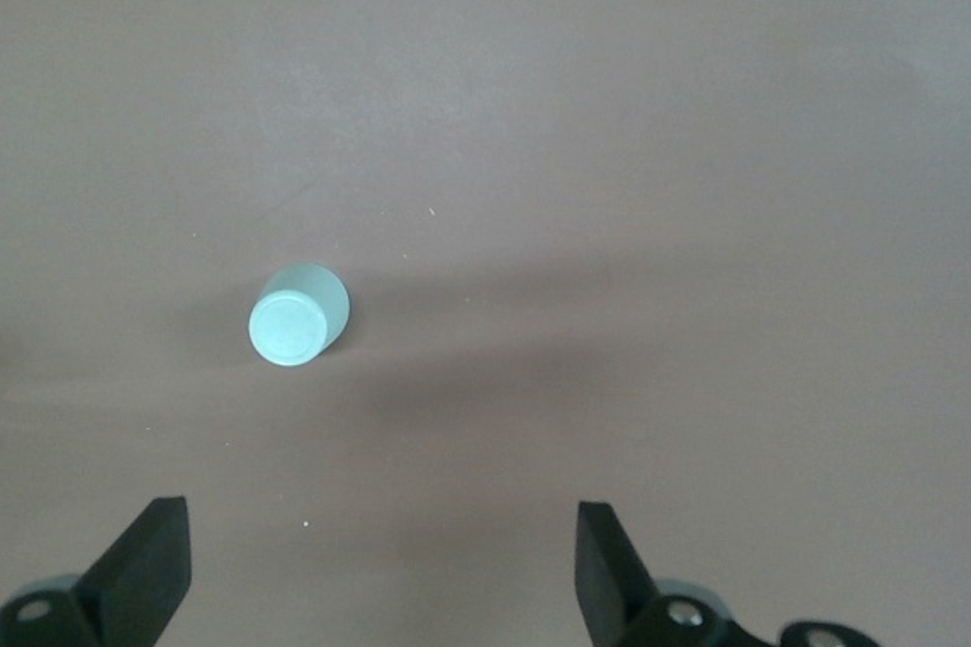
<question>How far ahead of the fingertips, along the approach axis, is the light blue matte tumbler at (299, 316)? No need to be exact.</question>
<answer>About 31 centimeters.</answer>
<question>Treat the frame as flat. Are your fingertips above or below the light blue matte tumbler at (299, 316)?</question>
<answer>Below.</answer>
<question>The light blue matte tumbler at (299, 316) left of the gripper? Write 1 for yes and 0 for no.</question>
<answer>1</answer>
